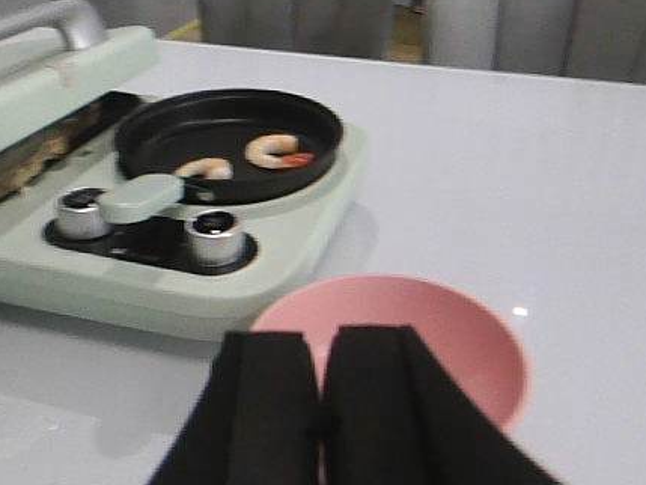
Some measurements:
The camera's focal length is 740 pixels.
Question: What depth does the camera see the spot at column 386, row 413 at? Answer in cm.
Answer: around 9.5 cm

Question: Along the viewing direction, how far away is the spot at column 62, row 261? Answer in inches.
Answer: around 16.3 in

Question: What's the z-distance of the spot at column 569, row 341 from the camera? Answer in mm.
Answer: around 459 mm

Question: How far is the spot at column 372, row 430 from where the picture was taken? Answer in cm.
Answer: around 9.2 cm

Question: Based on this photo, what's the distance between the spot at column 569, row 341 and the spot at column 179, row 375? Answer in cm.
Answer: around 23.2 cm

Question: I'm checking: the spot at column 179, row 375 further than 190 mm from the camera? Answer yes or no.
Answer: yes

